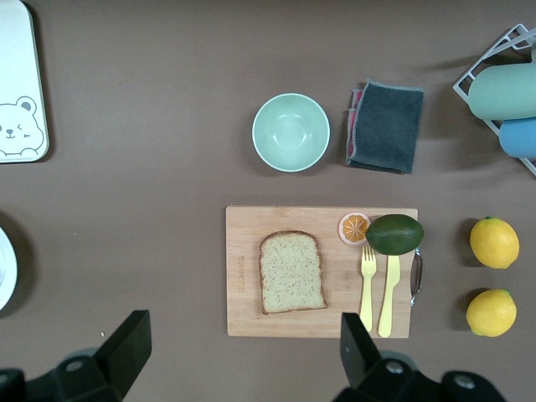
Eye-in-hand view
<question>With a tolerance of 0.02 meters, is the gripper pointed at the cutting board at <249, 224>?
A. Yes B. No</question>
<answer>B</answer>
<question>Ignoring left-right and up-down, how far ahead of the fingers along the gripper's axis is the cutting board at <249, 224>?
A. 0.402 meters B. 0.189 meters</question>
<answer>A</answer>
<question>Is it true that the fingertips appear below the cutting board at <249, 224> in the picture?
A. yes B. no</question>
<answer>A</answer>
